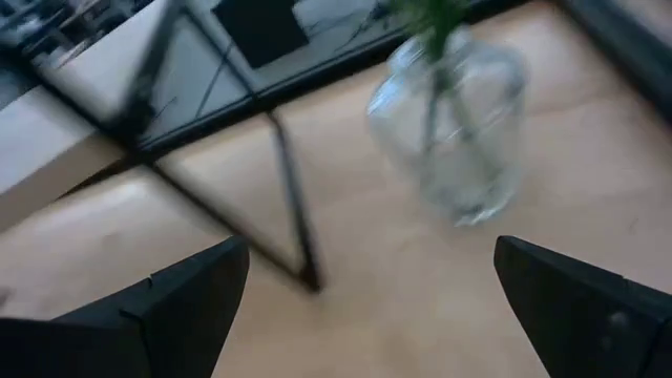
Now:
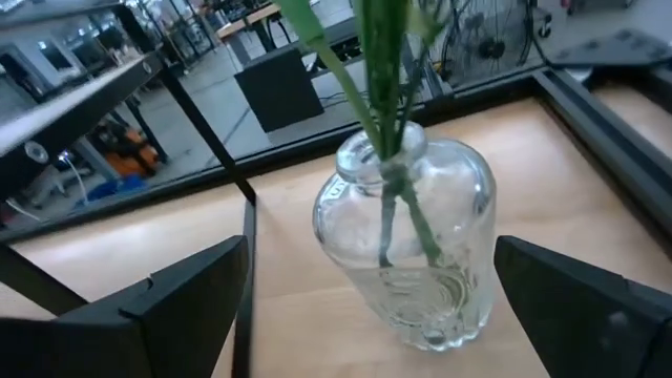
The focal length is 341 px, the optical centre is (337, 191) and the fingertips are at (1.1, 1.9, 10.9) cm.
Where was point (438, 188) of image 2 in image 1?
[479, 81]
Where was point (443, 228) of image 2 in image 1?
[481, 114]
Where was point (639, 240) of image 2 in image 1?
[639, 116]
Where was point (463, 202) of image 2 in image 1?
[500, 91]
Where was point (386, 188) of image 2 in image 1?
[436, 85]
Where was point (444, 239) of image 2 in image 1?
[482, 124]
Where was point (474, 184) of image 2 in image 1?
[509, 75]
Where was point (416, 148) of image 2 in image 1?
[463, 48]
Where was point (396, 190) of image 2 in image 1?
[444, 86]
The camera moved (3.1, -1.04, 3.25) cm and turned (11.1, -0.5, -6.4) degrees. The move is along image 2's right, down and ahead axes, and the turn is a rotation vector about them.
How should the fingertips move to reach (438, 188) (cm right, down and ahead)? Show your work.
Match in image 1: (479, 81)
Lens distortion: small
Corrected for the turn = (479, 81) rotated by (-11.1, 0.5, 6.4) degrees = (485, 166)
Shift in x = 485 − 438 = 47 px
Pixels from centre = 485 − 337 = 148 px
Depth = (focal length × move right − pixels from centre × move ahead) / shift = (341 × 3.1 − 148 × 3.25) / 47 = (1057.1 − 481) / 47 = 576.1 / 47 = 12.3 cm
Right of the camera = (x − centre x) × depth / focal length = (438 − 337) × 12.3 / 341 = 3.6 cm
Down from the camera = (y − centre y) × depth / focal length = (188 − 191) × 12.3 / 341 = -0.1 cm
From the fingertips = (right, down, depth) − fingertips = (3.6, -0.1, 12.3) − (1.1, 1.9, 10.9) = (2.5, -2.0, 1.4) cm
Between the fingers? no
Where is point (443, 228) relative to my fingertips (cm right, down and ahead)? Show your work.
Match in image 1: (481, 114)
Lens distortion: small
Corrected for the turn = (481, 114) rotated by (-11.1, 0.5, 6.4) degrees = (486, 197)
Shift in x = 486 − 443 = 43 px
Pixels from centre = 486 − 337 = 149 px
Depth = (focal length × move right − pixels from centre × move ahead) / shift = (341 × 3.1 − 149 × 3.25) / 43 = (1057.1 − 484.25) / 43 = 572.85 / 43 = 13.3 cm
Right of the camera = (x − centre x) × depth / focal length = (443 − 337) × 13.3 / 341 = 4.1 cm
Down from the camera = (y − centre y) × depth / focal length = (228 − 191) × 13.3 / 341 = 1.4 cm
From the fingertips = (right, down, depth) − fingertips = (4.1, 1.4, 13.3) − (1.1, 1.9, 10.9) = (3.0, -0.5, 2.4) cm
Between the fingers? no
